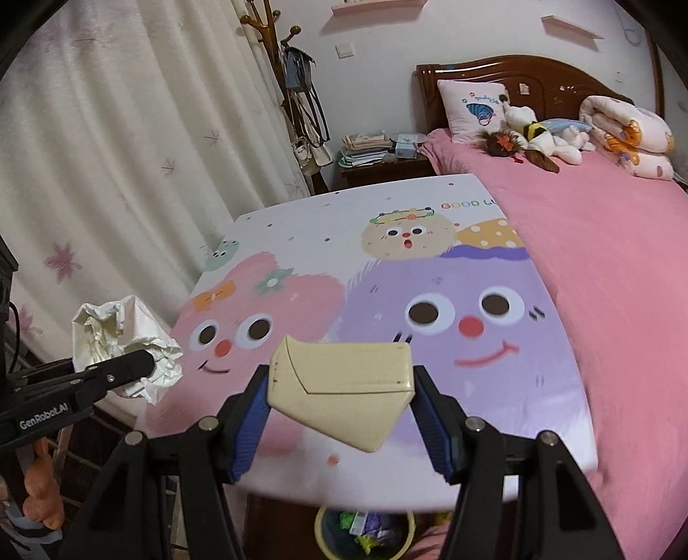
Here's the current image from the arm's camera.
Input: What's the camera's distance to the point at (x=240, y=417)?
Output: I'd say 7.2 centimetres.
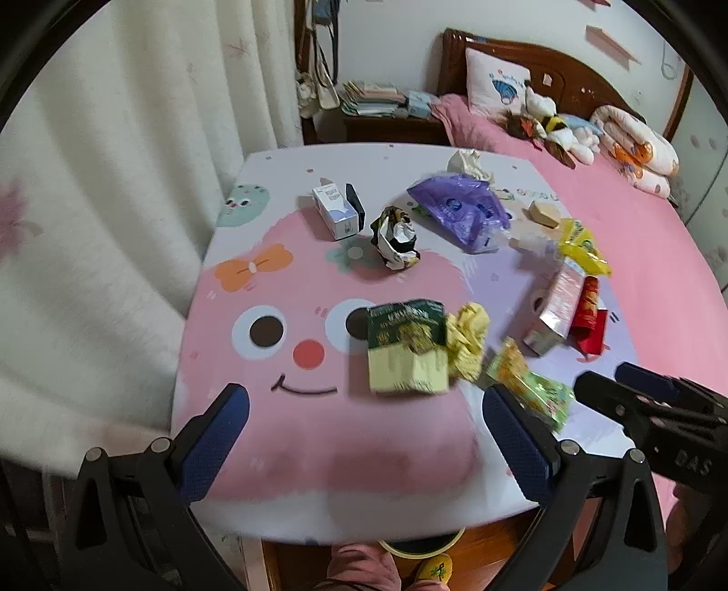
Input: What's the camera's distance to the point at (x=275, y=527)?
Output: I'd say 19.9 centimetres.
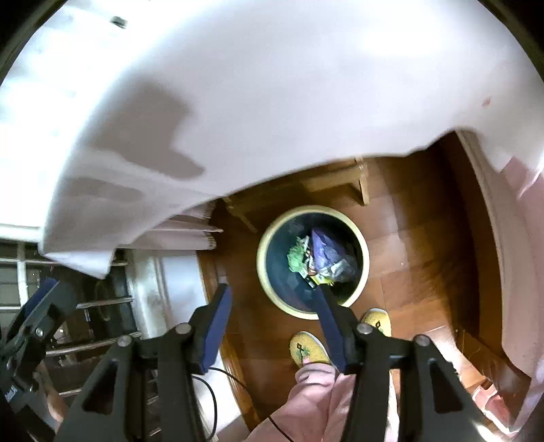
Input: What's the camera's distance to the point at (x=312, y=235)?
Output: I'd say 56.4 centimetres.
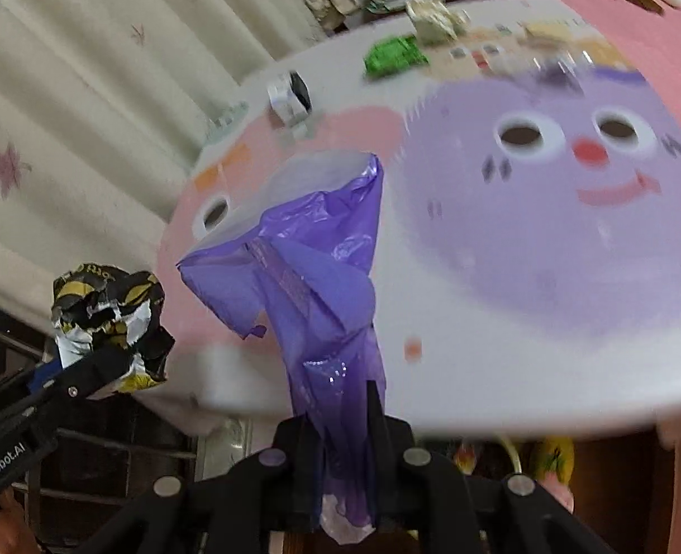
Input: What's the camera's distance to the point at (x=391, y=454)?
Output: I'd say 7.6 centimetres.
